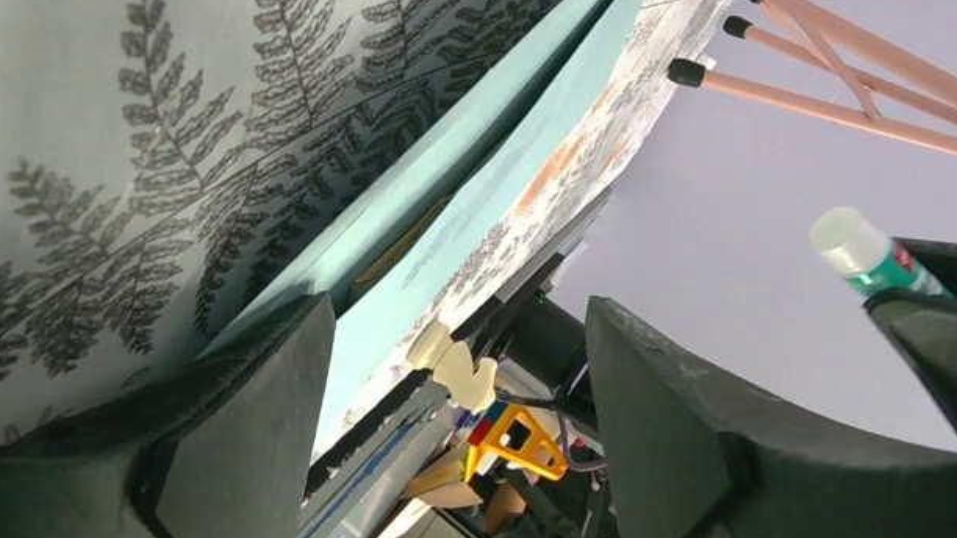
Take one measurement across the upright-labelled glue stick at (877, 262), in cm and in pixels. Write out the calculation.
Physical span ≈ 1.9 cm
Opposite edges: (855, 287), (897, 242)
Apparent span = √((897 - 855)² + (287 - 242)²) = 62 px
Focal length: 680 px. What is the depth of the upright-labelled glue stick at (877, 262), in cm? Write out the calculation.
Depth = focal length · physical span / apparent span = 680 · 1.9 / 62 = 20.8 cm
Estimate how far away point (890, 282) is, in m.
0.215
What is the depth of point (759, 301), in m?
0.821
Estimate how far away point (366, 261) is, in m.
0.163
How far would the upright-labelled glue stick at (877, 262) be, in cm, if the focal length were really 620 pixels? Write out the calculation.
Depth = focal length · physical span / apparent span = 620 · 1.9 / 62 = 19.0 cm
